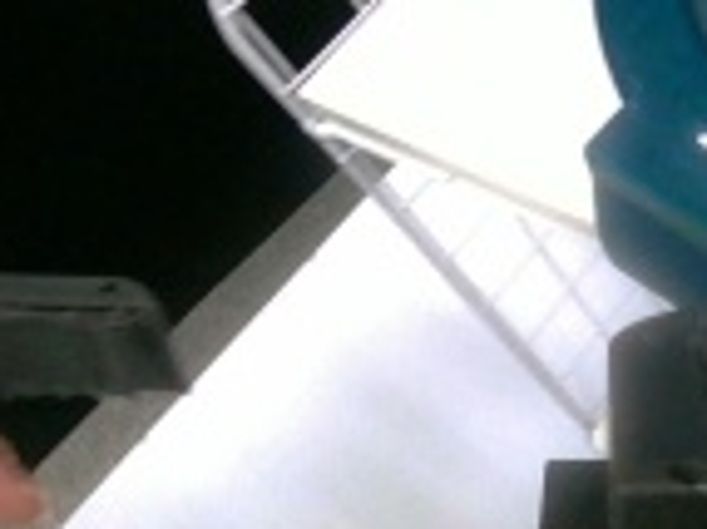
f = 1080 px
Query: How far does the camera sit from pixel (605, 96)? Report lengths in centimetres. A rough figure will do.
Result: about 22 centimetres
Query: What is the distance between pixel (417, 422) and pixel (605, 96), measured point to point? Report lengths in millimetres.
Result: about 275 millimetres
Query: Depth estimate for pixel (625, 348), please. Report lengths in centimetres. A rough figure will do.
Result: about 10 centimetres
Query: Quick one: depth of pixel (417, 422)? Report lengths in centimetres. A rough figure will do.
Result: about 47 centimetres
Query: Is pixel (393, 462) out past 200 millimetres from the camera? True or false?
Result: true
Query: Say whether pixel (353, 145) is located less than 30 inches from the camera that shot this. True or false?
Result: true
